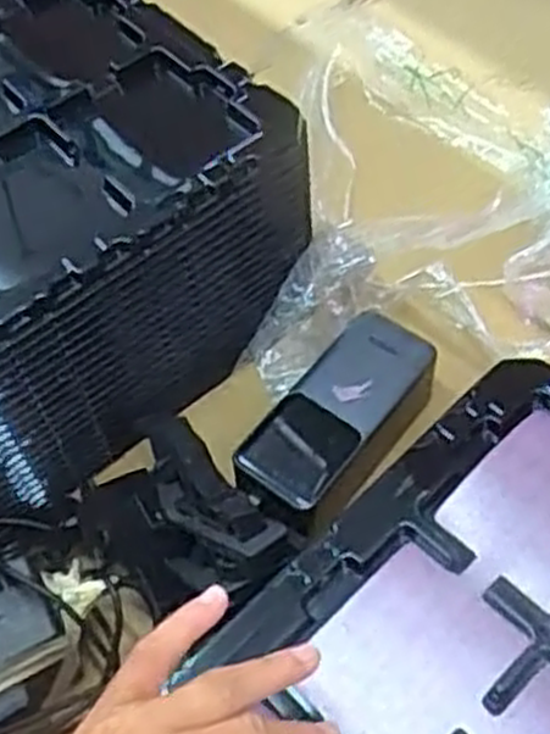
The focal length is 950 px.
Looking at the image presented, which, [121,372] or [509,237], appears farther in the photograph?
[509,237]

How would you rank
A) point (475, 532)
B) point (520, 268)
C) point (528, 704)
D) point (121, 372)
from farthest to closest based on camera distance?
point (520, 268) > point (121, 372) > point (475, 532) > point (528, 704)

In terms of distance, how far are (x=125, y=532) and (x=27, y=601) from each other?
0.062 m

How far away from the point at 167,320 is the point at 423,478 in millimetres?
161

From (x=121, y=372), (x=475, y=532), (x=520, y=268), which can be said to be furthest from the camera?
(x=520, y=268)

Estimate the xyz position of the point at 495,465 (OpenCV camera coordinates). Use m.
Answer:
(0.110, 0.048, 0.484)

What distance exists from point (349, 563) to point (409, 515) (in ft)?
0.126

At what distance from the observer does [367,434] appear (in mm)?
518

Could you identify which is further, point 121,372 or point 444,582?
point 121,372

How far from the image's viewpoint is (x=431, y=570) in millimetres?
463

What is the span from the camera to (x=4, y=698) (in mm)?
459

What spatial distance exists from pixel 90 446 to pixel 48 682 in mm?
133

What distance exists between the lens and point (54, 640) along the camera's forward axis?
456mm

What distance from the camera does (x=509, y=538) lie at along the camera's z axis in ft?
1.521

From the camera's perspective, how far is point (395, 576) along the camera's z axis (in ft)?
1.516

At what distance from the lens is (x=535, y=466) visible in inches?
18.88

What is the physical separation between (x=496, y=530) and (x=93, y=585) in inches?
7.89

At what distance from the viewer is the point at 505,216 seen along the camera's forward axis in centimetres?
61.9

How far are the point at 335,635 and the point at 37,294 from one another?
210mm

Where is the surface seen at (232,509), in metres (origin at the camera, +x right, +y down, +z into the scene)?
(-0.022, 0.071, 0.487)

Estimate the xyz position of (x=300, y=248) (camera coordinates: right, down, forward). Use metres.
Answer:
(0.015, -0.069, 0.546)

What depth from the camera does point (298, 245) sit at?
1.783ft
